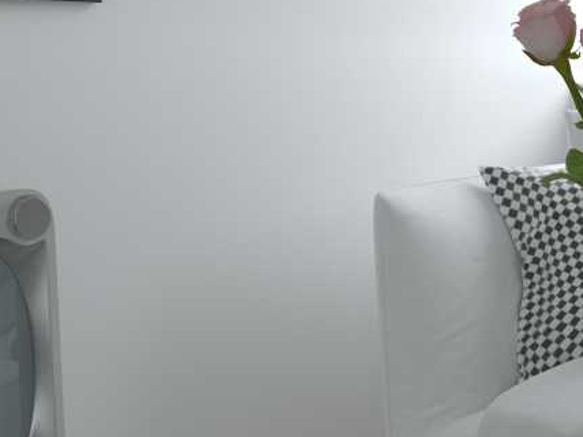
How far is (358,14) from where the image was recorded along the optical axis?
221cm

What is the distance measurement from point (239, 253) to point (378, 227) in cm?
25

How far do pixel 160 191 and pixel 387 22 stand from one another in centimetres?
62

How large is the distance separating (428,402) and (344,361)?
12.7 inches

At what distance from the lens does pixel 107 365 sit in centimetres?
186

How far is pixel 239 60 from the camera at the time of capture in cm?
201

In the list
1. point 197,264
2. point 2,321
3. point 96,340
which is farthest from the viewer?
point 197,264

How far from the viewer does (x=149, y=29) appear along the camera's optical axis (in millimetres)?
1868

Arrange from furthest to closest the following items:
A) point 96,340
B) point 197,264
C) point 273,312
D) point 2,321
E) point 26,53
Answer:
point 273,312 → point 197,264 → point 96,340 → point 26,53 → point 2,321

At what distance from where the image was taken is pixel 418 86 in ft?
7.73

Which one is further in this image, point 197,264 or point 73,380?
point 197,264

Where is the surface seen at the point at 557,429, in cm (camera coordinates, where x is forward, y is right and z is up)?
(172, 39, -31)

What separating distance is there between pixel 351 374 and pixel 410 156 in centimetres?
44

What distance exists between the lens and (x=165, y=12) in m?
1.89

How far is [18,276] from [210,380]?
77 cm

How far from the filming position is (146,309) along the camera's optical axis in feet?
6.26

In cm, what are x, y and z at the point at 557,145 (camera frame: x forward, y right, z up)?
(275, 61, 17)

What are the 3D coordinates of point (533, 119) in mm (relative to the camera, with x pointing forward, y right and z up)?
(2666, 537, 221)

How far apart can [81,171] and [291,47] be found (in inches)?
18.8

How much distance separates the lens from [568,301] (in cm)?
200

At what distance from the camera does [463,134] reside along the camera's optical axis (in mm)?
2479

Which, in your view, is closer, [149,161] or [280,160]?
[149,161]

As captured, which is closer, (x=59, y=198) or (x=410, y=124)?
(x=59, y=198)
